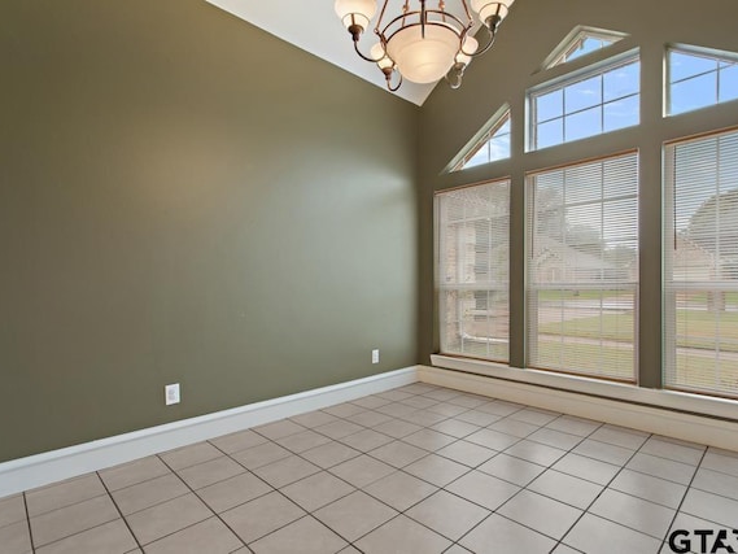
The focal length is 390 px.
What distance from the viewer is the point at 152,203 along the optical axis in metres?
2.56

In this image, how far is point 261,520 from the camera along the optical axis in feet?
6.04

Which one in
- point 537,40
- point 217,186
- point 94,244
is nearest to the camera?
point 94,244

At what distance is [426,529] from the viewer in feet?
5.70

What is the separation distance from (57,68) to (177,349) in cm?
176

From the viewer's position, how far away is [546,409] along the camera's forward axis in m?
3.27

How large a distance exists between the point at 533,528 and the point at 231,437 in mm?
2030

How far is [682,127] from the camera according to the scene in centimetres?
260

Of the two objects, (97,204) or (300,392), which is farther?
(300,392)

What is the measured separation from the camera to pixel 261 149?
3.05m

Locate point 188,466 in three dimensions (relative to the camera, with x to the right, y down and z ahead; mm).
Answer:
(-1081, 1141, 2398)

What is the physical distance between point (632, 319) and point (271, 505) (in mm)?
2728

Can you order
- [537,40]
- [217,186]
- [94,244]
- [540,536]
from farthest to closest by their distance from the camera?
1. [537,40]
2. [217,186]
3. [94,244]
4. [540,536]

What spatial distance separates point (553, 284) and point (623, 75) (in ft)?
5.56

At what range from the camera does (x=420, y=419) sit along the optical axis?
3117 mm

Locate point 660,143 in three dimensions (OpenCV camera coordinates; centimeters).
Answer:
(206, -94, 268)

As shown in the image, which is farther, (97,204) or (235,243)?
(235,243)

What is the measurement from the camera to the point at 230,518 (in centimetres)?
187

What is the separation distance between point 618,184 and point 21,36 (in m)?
3.85

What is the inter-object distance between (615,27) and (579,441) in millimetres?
3052

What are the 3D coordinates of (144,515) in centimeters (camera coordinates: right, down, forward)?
(-107, 114, 191)

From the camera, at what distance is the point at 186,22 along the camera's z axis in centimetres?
269
